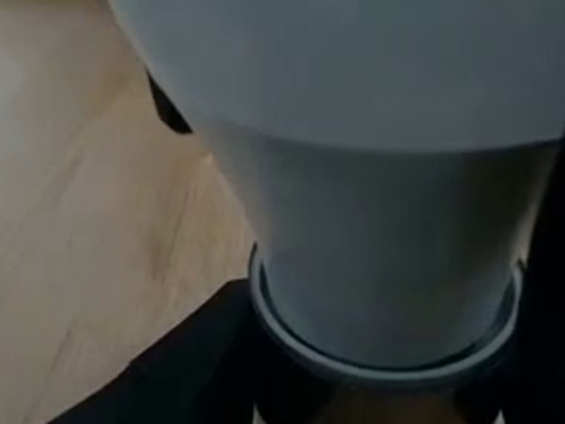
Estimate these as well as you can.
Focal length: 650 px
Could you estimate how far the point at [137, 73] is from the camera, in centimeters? 30.6
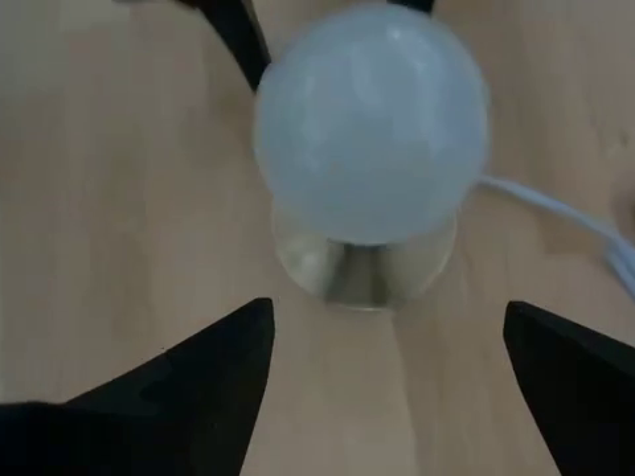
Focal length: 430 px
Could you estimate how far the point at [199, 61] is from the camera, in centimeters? 26.2
